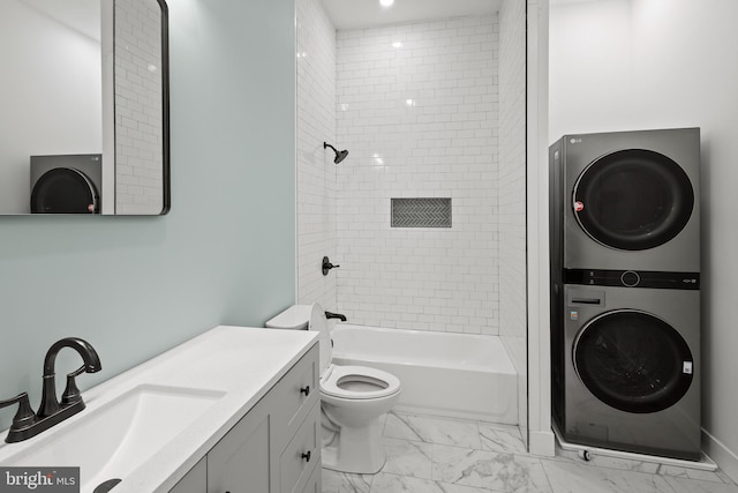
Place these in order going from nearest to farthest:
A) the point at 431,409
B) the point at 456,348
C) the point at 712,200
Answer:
the point at 712,200 → the point at 431,409 → the point at 456,348

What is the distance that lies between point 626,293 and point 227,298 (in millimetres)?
2159

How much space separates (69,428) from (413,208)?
2.87 metres

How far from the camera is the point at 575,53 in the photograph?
287 cm

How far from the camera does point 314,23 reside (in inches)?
114

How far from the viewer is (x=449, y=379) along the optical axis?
2627mm

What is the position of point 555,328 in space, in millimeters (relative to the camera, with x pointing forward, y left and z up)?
(2422, -1202, -528)

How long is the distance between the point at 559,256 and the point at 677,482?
1.29 m

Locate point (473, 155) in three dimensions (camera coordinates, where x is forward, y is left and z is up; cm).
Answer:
(323, -90, 78)

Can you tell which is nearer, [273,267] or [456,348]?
[273,267]

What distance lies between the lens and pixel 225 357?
1281 mm

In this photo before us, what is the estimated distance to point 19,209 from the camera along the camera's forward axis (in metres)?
0.86

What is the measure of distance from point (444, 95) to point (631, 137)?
159 cm

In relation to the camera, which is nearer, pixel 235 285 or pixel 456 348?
pixel 235 285

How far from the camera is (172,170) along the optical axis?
1380 millimetres

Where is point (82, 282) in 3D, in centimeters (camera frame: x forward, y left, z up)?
(103, 79, -10)

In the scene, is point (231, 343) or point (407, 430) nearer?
point (231, 343)

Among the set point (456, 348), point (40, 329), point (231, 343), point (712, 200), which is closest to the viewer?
point (40, 329)

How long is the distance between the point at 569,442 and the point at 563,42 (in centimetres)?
283

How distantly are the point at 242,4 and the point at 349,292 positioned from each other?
2380mm

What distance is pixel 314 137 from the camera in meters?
2.89

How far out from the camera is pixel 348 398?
1.99 meters

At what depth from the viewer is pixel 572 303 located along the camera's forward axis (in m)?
2.21
